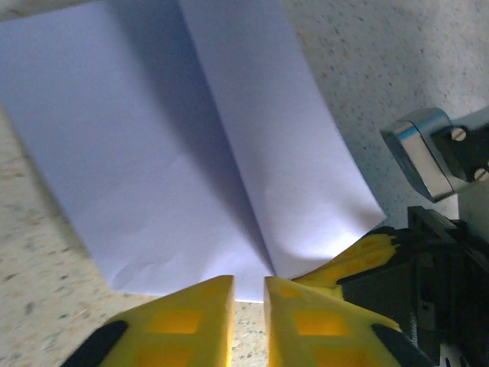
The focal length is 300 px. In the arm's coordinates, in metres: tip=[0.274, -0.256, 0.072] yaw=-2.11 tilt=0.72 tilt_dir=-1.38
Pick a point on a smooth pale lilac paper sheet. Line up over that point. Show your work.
Smooth pale lilac paper sheet: at (105, 97)
Spot straight below the gripper: (180, 251)
Offset right in the picture ≈ -0.033 m
Offset up in the picture ≈ 0.070 m
Picture right, in the arm's axes = (cos(yaw), sin(yaw)) = (cos(-2.11), sin(-2.11)) = (-0.513, -0.858)
Picture up, in the arm's axes = (-sin(yaw), cos(yaw)) = (0.858, -0.513)
Move = offset right × picture right + offset up × picture up = -0.033 × (-0.513, -0.858) + 0.070 × (0.858, -0.513) = (0.077, -0.008) m
Goal = tip + move = (0.274, -0.256) + (0.077, -0.008) = (0.351, -0.264) m
Distance to move = √(0.077² + (-0.008)²) = 0.077 m
Lined up already (within 0.02 m)? 0.077 ≥ 0.02, so no
